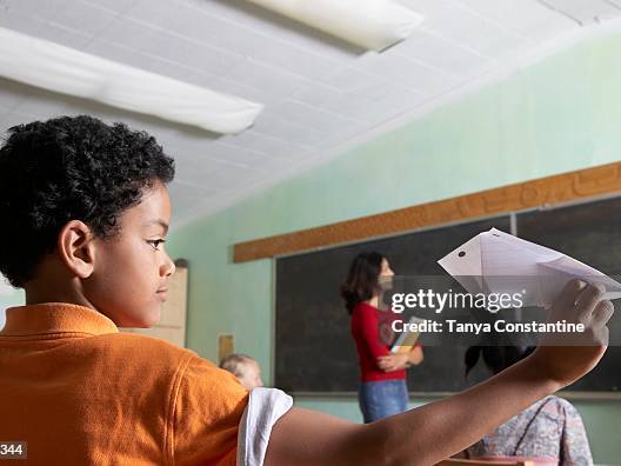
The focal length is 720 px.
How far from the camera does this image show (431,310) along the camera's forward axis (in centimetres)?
64

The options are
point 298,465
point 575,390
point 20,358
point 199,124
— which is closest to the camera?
point 298,465

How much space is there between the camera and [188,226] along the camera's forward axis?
565 cm

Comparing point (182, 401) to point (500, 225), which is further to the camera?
point (500, 225)

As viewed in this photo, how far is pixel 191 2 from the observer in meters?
3.03

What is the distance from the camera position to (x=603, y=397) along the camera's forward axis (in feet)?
10.3

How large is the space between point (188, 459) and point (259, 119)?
3709 mm

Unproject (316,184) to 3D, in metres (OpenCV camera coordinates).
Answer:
(0.04, -0.32, 4.70)

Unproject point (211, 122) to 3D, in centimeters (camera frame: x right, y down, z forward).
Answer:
(-54, -59, 390)

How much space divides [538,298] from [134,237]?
370mm

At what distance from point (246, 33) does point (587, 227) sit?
1.79 meters

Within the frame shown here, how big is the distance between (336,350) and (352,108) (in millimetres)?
1446

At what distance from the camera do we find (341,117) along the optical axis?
4.20 metres

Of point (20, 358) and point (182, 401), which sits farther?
point (20, 358)

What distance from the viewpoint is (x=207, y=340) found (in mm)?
5381

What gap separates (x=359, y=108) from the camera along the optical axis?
13.5 ft

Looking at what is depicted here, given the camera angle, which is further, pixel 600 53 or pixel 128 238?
pixel 600 53

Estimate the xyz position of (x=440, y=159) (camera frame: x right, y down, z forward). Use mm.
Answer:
(720, -407, 3992)

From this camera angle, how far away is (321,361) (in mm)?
4472

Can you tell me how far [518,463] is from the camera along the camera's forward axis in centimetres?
182

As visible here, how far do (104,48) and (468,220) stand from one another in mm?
1988

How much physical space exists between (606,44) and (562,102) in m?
0.33

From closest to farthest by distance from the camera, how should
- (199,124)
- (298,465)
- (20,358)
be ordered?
(298,465), (20,358), (199,124)
